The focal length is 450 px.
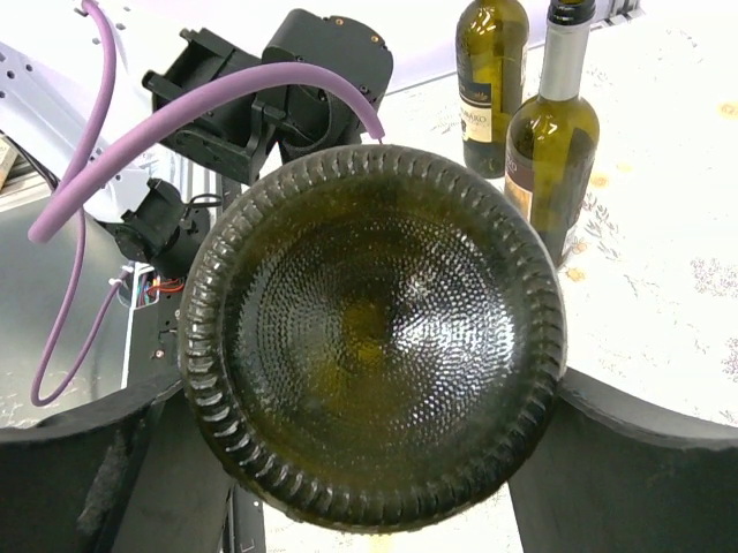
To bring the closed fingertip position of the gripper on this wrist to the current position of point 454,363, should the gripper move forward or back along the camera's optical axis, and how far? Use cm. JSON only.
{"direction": "back", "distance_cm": 5.5}

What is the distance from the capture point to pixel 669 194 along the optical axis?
0.532 meters

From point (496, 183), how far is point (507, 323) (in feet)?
1.757

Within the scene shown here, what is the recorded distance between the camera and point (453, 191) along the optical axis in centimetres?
9.3

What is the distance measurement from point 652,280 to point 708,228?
0.314 ft

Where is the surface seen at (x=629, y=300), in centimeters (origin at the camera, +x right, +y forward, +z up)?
(27.1, 47.7, -2.0)

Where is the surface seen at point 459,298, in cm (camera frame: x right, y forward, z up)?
(1.8, 9.7, -0.4)

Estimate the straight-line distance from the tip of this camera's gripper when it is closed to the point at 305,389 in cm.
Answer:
5.8

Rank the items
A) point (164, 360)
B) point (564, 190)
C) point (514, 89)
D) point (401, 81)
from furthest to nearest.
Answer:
1. point (401, 81)
2. point (164, 360)
3. point (514, 89)
4. point (564, 190)

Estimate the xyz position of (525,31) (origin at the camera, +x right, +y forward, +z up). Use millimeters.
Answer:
(153, 451, 252)

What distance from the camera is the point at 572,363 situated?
0.455 meters

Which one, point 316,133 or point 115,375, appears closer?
point 316,133

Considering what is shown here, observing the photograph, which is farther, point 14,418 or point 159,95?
point 14,418

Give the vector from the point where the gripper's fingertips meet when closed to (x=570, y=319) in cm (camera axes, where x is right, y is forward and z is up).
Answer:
(21.1, 33.1, -2.2)

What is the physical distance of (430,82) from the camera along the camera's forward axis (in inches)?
28.92

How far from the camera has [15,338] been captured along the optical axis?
2.058ft

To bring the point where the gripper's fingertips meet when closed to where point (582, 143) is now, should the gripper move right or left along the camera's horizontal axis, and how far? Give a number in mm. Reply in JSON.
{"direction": "right", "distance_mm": 167}

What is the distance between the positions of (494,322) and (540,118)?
0.315 metres

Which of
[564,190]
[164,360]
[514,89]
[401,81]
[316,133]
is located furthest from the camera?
[401,81]

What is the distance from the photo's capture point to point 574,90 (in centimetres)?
33.1

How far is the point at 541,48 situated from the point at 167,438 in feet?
2.775

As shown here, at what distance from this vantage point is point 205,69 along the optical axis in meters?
0.288

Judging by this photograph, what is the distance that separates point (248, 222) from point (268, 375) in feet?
0.100

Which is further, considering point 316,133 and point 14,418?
point 14,418

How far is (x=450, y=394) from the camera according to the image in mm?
89

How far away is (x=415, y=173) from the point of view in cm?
9.2

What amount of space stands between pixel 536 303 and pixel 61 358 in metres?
0.679
